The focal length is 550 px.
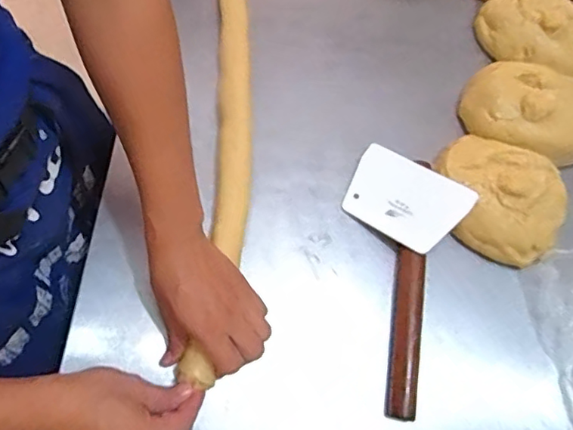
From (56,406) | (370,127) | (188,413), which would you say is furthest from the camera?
(370,127)

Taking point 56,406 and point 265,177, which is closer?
point 56,406

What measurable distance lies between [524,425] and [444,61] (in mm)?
425

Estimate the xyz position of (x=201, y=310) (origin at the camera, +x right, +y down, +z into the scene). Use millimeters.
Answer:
(-81, 86, 513)

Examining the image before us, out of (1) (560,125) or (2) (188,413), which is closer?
(2) (188,413)

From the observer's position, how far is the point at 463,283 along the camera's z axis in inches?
25.74

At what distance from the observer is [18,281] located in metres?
0.549

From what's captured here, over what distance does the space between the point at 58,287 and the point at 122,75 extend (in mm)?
340

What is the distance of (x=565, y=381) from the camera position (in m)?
0.619

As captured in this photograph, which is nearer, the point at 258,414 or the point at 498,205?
the point at 258,414

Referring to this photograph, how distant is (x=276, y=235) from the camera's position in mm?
636

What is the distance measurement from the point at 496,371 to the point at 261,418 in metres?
0.250

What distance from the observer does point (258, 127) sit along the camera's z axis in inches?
26.21

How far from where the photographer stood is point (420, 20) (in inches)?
29.25

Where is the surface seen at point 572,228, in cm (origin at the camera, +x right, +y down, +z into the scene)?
(34.0, 1.1, 71.4)

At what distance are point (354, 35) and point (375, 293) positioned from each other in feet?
1.095

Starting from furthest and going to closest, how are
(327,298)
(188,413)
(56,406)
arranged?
(327,298) → (188,413) → (56,406)

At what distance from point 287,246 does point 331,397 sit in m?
0.161

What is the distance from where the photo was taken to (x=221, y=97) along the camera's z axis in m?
0.658

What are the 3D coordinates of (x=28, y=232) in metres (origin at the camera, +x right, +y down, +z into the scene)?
(-0.248, 0.016, 0.502)

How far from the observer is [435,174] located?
64.8 centimetres

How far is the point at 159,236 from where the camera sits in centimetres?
49.7

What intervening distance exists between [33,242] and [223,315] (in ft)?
0.642
